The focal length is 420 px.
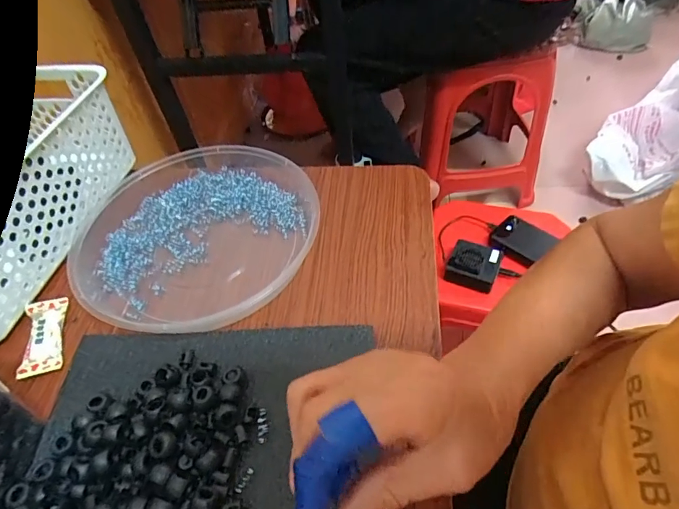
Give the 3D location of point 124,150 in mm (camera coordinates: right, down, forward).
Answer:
(-255, -124, 498)

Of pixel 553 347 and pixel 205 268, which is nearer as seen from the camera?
pixel 553 347

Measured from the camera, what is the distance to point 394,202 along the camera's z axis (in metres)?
0.456

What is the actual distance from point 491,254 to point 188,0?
0.666m

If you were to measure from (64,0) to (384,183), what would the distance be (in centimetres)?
66.2

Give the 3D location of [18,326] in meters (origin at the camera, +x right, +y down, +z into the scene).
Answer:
(-0.297, 0.067, 0.390)

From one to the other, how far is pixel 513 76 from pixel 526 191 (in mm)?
343

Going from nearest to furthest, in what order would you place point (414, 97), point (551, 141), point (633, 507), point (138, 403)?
point (633, 507) < point (138, 403) < point (414, 97) < point (551, 141)

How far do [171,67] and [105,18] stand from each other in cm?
12.5

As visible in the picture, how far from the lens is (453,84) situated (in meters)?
0.945

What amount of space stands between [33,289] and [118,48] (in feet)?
1.872

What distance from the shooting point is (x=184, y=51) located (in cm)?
75.8

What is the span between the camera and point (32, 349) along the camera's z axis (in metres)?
0.356

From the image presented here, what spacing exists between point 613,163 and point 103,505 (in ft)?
4.076

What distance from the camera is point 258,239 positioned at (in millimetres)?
430

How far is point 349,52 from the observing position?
2.840 ft

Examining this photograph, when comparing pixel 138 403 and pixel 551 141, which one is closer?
pixel 138 403

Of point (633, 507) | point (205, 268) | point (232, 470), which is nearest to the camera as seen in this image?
point (633, 507)

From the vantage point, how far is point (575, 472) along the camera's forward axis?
0.893 feet

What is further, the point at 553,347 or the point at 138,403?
the point at 138,403

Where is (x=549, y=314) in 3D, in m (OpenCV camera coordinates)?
(0.139, 0.040, 0.279)

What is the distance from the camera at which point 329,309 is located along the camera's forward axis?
37.8cm

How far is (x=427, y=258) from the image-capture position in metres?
0.403
